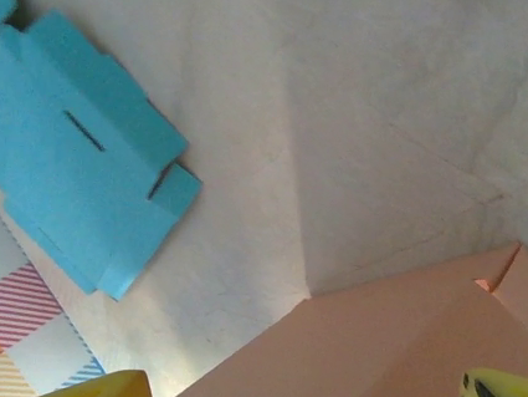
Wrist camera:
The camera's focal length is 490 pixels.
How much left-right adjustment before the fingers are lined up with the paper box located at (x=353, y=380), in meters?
right by 0.018
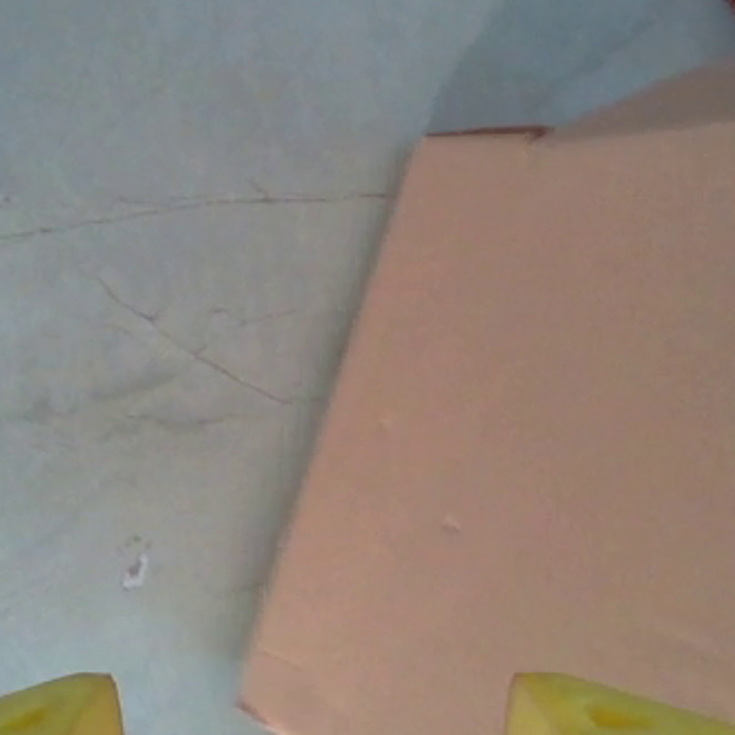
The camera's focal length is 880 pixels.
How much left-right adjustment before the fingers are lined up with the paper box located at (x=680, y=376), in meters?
right by 0.062
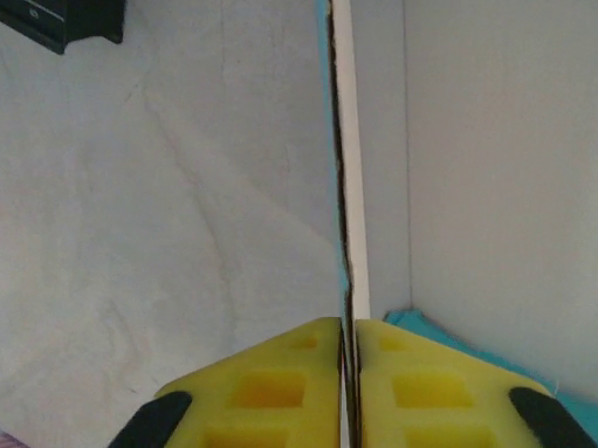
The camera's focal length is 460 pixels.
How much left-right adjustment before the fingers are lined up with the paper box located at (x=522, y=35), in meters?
right by 0.076
